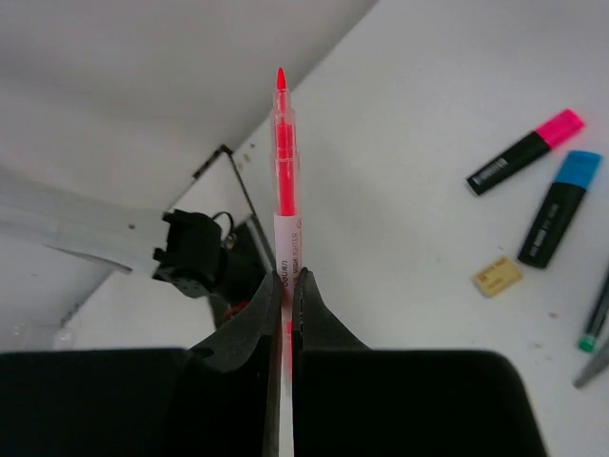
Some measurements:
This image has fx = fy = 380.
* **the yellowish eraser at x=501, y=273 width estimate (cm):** 2
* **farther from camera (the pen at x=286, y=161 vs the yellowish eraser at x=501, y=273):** yellowish eraser
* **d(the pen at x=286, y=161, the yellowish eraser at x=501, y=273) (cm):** 27
